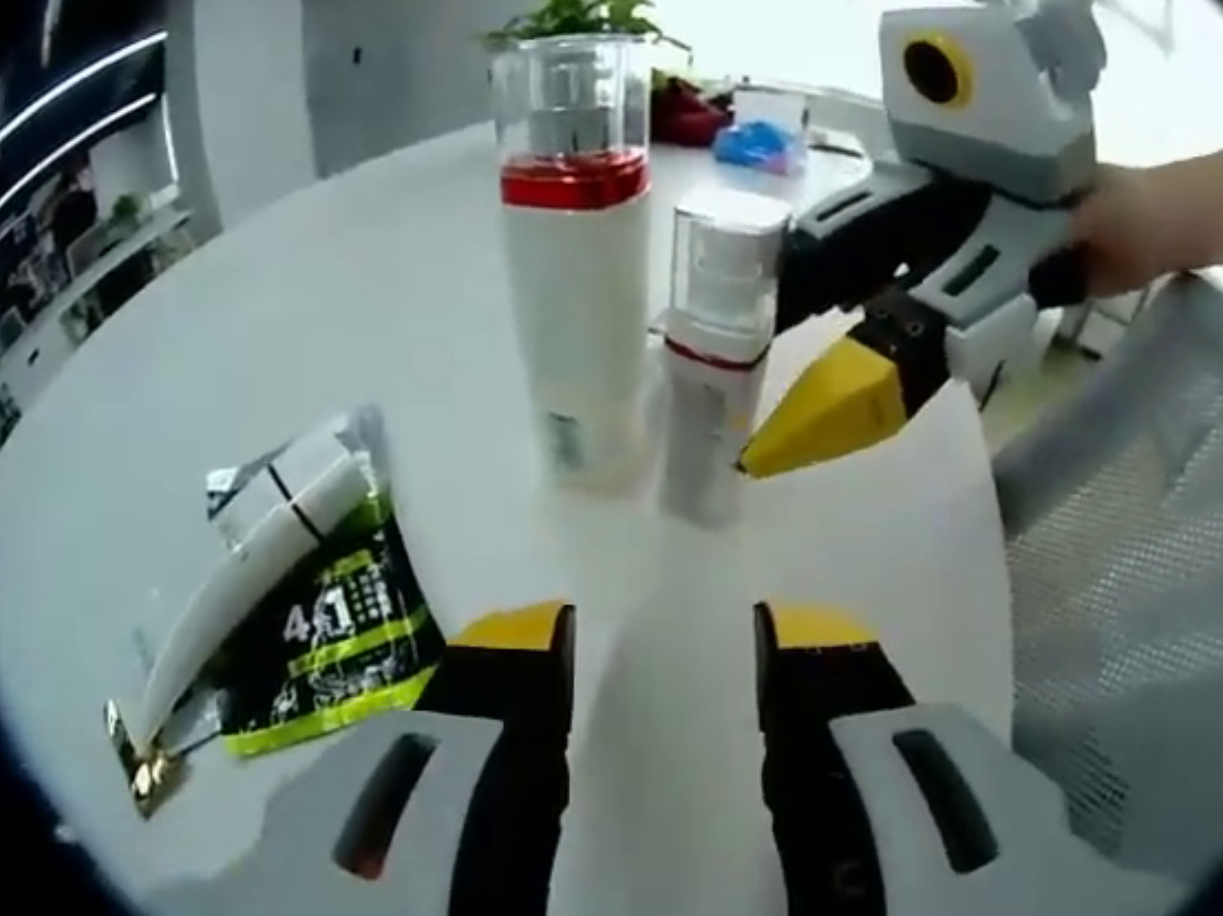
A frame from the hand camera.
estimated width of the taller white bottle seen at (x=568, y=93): 0.042 metres.
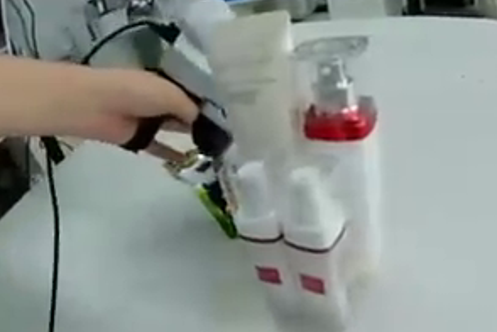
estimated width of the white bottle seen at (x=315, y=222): 0.029 metres.
